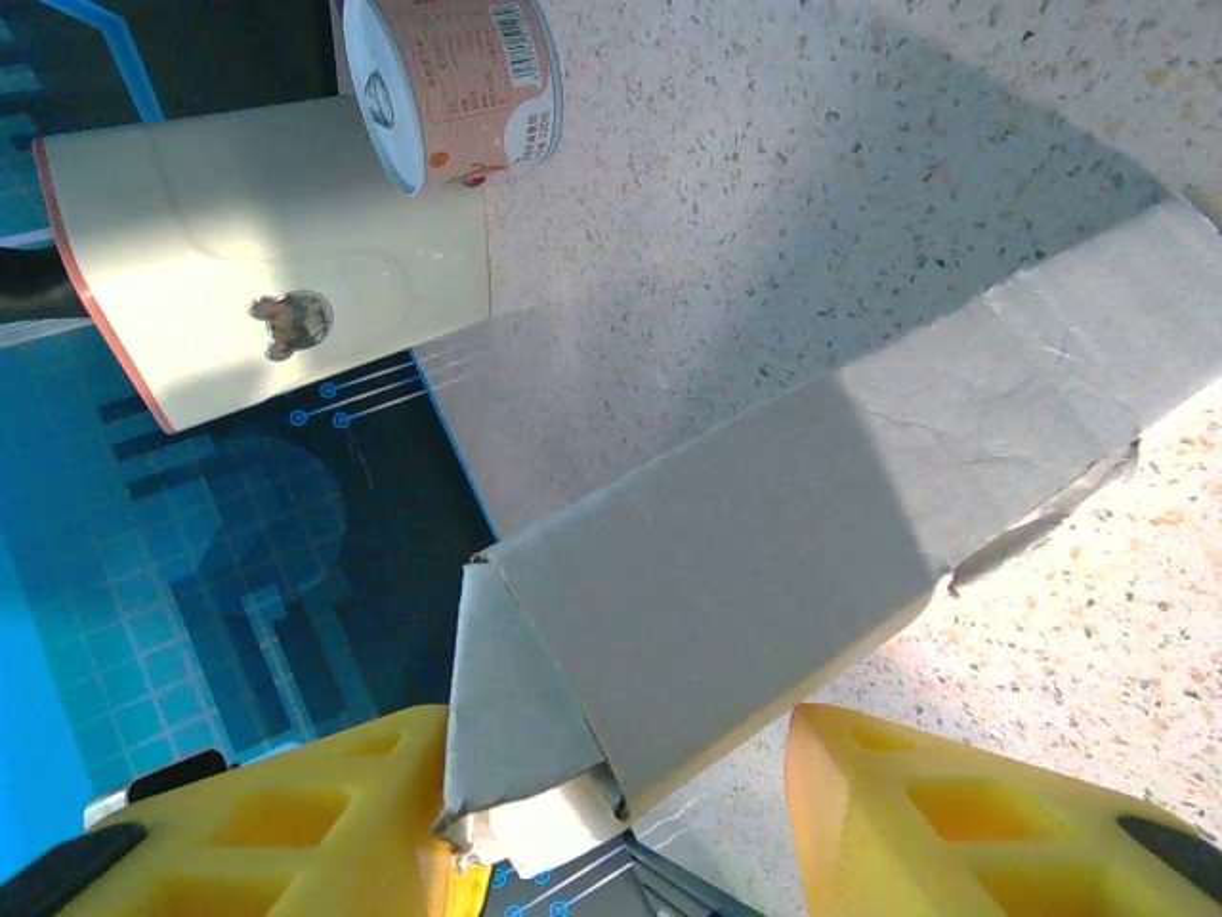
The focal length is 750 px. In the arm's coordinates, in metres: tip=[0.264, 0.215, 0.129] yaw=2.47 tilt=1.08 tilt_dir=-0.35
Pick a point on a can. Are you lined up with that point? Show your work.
Can: at (455, 77)
Where the gripper would land if lowered straight down: (1193, 435)
Error right in the image: about -0.251 m
Error up in the image: about 0.010 m
Image right, in the arm's axes = (cos(yaw), sin(yaw)) = (cos(2.47), sin(2.47)) = (-0.783, 0.622)
Image up, in the arm's axes = (-sin(yaw), cos(yaw)) = (-0.622, -0.783)
Move = error right * image right + error up * image up = -0.251 * (-0.783, 0.622) + 0.010 * (-0.622, -0.783) = (0.190, -0.164) m
Goal = tip + move = (0.264, 0.215) + (0.190, -0.164) = (0.454, 0.051) m
Distance to move = sqrt(0.190^2 + (-0.164)^2) = 0.251 m
Lined up (within 0.02 m)? 0.251 >= 0.02, so no
